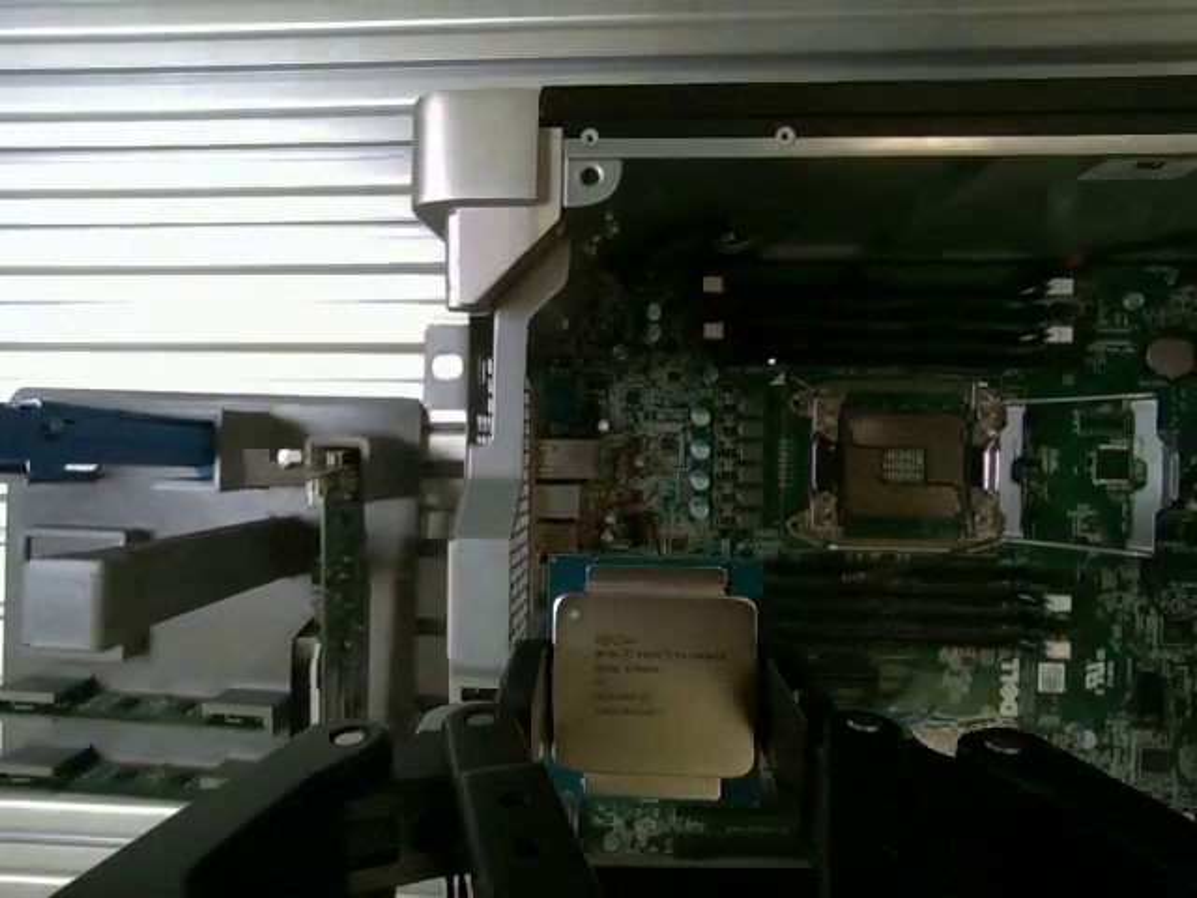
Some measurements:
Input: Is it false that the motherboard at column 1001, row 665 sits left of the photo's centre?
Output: yes
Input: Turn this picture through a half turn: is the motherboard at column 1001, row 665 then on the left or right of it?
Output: left
